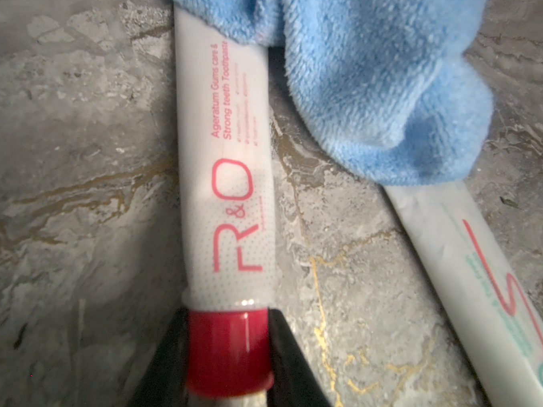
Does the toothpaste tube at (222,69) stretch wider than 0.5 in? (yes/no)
yes
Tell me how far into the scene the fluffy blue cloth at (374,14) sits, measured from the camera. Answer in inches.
That's 3.9 in.
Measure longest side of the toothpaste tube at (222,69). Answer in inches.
Roughly 4.6 in at its longest.
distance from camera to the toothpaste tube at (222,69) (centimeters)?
I'd estimate 10.6 cm.
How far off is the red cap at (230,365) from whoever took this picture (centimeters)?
It's roughly 7.4 cm from the lens.
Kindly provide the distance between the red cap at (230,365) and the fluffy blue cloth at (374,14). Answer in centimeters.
About 12.0 cm, straight-line.
